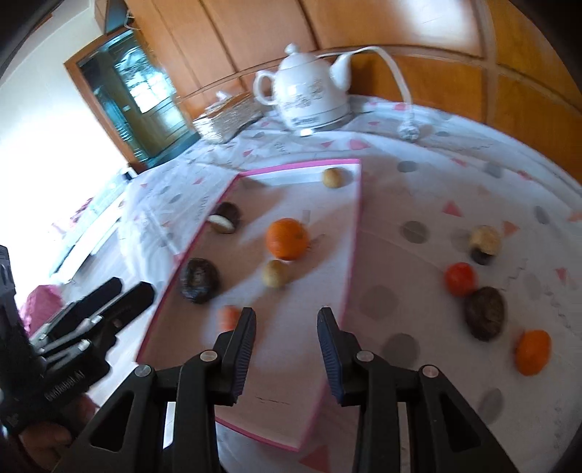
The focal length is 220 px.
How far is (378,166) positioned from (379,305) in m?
0.196

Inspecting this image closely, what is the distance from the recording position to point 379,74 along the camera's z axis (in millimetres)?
319

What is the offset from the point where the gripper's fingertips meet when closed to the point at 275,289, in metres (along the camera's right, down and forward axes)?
(-0.010, -0.003, 0.079)

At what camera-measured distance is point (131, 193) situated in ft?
1.717

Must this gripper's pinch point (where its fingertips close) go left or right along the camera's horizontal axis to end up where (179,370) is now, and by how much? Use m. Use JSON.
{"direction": "left", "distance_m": 0.041}

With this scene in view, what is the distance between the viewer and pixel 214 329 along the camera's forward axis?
20.2 centimetres

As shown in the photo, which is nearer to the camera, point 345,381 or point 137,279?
point 345,381

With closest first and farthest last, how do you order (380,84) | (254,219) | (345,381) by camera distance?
(345,381) < (254,219) < (380,84)

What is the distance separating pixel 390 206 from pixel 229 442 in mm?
282

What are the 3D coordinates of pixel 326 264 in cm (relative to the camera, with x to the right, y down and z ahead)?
(3.8, 1.0, 20.6)

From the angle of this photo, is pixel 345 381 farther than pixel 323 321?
No

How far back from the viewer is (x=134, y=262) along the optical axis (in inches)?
14.66

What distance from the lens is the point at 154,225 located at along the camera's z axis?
387 millimetres

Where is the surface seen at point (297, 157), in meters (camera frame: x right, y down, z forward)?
(0.019, -0.158, 0.345)

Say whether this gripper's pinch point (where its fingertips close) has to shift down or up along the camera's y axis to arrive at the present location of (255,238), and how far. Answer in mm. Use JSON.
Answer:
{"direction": "up", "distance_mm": 54}

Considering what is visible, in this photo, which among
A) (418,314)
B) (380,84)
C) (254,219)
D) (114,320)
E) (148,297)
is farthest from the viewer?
(380,84)

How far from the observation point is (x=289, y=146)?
385mm

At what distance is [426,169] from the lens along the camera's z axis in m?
0.238

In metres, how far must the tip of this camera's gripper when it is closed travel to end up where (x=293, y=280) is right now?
0.080

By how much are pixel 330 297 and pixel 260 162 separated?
297 millimetres

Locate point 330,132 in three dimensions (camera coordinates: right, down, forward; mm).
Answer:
(79, -217, 354)

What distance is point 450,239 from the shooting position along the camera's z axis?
0.179m

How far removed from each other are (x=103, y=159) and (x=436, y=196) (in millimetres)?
2787

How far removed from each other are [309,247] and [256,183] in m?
0.155

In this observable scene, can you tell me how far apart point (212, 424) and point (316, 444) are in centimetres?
12.2

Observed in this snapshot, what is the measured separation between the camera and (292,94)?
341 mm

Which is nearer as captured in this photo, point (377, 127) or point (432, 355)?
point (432, 355)
